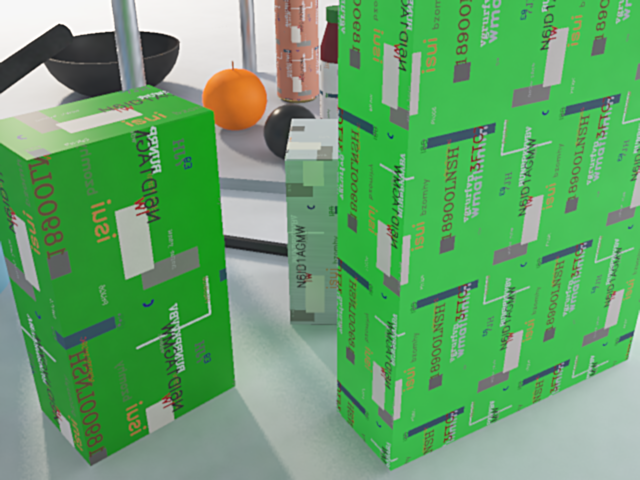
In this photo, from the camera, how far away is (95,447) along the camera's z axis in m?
0.399

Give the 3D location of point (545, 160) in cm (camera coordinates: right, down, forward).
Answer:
(10.9, -3.8, 35.7)

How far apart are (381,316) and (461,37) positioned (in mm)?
139

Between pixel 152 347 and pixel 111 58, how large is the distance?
76.4 centimetres

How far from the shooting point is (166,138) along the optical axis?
36.1 cm

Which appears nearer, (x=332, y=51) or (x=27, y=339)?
(x=27, y=339)

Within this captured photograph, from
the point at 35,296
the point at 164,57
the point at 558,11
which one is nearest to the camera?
the point at 558,11

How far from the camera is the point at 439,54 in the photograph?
0.974 ft

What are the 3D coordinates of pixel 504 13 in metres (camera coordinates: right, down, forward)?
(0.076, -0.094, 0.305)

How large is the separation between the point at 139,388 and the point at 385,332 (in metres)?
0.143

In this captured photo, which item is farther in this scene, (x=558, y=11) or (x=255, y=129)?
(x=255, y=129)

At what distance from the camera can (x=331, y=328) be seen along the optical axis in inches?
20.25

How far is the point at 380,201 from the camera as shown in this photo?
1.108 ft

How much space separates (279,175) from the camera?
2.358ft

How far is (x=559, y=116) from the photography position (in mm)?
349

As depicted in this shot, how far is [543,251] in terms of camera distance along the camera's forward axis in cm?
38.6
